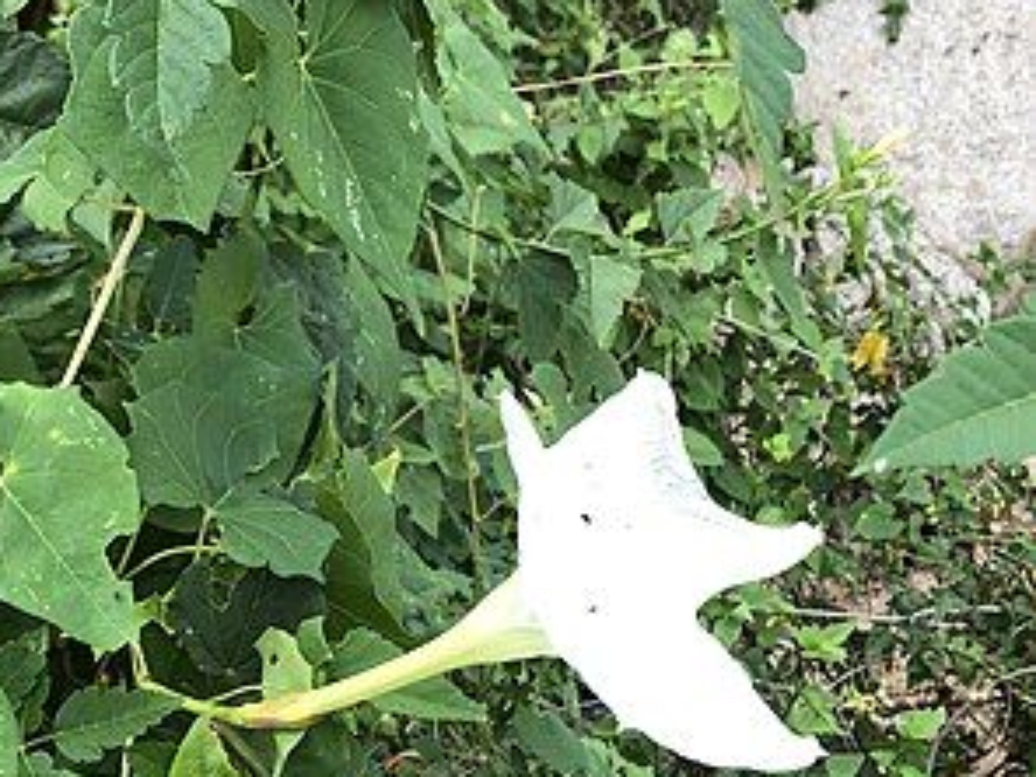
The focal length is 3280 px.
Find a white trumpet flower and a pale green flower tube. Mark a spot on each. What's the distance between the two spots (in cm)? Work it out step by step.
White trumpet flower: at (610, 593), depth ≈ 66.6 cm
Pale green flower tube: at (411, 666), depth ≈ 69.0 cm
Difference across the image ≈ 4.2 cm
Depth difference = 69.0 - 66.6 = 2.4 cm
Distance = √(difference across the image² + depth difference²) = √(4.2² + 2.4²) = 4.8 cm
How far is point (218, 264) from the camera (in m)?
0.77
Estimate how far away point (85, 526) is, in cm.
68.5
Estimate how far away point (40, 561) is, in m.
0.68
